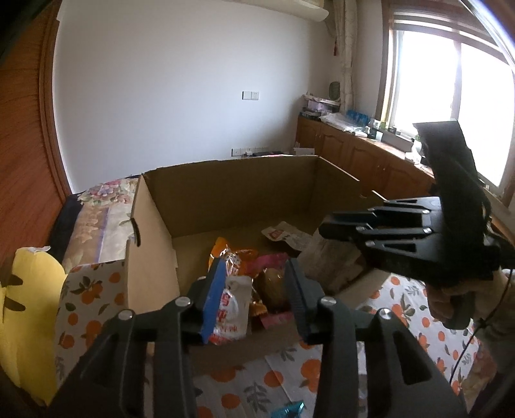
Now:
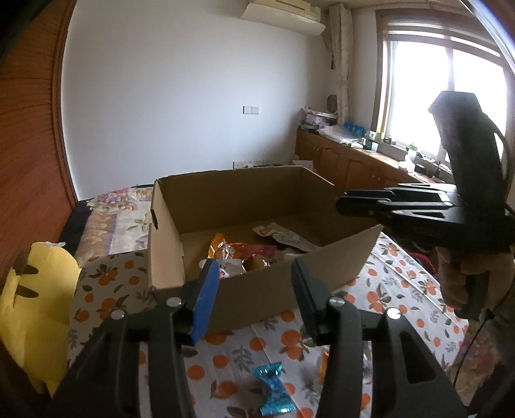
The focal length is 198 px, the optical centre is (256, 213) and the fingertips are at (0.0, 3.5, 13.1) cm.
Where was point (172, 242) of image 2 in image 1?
[161, 250]
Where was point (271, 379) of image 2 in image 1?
out of view
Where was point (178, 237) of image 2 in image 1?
[170, 243]
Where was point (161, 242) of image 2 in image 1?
[146, 253]
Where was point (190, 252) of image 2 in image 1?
[185, 263]
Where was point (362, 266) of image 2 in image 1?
[385, 275]
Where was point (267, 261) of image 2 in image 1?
[280, 274]
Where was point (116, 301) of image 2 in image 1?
[102, 325]
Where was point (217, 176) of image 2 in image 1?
[216, 168]
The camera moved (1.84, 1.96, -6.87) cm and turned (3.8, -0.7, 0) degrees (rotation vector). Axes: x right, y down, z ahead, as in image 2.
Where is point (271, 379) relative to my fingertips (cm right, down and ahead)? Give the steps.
Same point in image 1: out of view, so can't triangulate
Depth by eye ≈ 15.7 cm
Right of the camera ≈ 1.7 cm
Down from the camera ≈ 17.9 cm
Offset = (right, down, depth) - fingertips = (1.7, 17.9, 15.7) - (0.0, 3.5, 13.1) = (1.7, 14.4, 2.6) cm
Between the fingers? no
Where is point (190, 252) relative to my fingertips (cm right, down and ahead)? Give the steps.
Same point in image 1: (185, 263)
Lens distortion: small
Without the rotation = (185, 263) rotated by (-3.8, 0.7, 0) degrees = (186, 277)
Disparity in y = 277 - 252 = 25 px
Pixels from centre = 277 - 213 = 64 px
Depth = (focal length * move down - pixels from centre * move ahead) / disparity = (198 * 1.96 - 64 * (-6.87)) / 25 = (388.08 - (-439.68)) / 25 = 827.76 / 25 = 33.1 cm
Right of the camera ≈ -11.6 cm
Down from the camera ≈ 7.0 cm
Offset = (right, down, depth) - fingertips = (-11.6, 7.0, 33.1) - (0.0, 3.5, 13.1) = (-11.6, 3.5, 20.0) cm
Between the fingers? no
